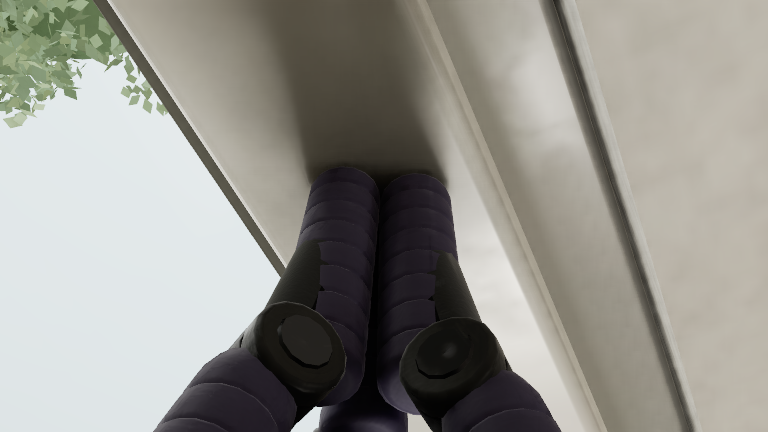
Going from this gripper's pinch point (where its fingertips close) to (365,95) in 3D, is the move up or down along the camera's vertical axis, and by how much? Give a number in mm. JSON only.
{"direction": "up", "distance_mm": 27}

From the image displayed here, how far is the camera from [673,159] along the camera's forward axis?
15.8 cm

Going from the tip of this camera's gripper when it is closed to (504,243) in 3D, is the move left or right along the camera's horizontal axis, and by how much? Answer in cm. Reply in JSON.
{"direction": "right", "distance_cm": 2.6}

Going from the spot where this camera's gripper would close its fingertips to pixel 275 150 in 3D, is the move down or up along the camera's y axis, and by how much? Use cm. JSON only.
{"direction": "up", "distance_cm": 1.8}

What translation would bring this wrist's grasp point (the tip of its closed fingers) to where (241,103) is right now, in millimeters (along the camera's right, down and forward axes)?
(-25, -26, -3)

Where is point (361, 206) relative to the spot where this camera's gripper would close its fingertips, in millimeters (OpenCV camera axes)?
(-3, -7, -7)

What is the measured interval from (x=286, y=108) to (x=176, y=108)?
23mm

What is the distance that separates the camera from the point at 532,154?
21.7cm

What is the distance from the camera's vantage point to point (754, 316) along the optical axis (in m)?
0.190

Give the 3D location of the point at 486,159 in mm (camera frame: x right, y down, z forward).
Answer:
(20, -11, 136)

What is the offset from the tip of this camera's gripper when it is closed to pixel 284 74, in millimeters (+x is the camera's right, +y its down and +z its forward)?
(-17, -31, -6)

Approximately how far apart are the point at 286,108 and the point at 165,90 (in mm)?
25

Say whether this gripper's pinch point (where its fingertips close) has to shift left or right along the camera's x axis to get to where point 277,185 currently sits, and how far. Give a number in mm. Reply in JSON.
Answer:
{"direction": "left", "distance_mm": 20}

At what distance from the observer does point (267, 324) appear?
8.7cm

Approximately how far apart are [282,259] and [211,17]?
0.175 ft

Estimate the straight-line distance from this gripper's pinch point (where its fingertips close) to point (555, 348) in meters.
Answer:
0.056

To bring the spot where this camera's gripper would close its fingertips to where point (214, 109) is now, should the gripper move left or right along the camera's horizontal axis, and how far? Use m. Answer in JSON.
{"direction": "left", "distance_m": 0.030}

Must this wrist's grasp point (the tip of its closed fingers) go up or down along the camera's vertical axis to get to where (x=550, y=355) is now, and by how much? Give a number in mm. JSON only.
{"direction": "down", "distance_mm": 27}

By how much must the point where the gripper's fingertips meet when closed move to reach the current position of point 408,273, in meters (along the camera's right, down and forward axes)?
(0.005, 0.004, -0.022)

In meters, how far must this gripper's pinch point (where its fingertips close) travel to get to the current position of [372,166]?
0.015
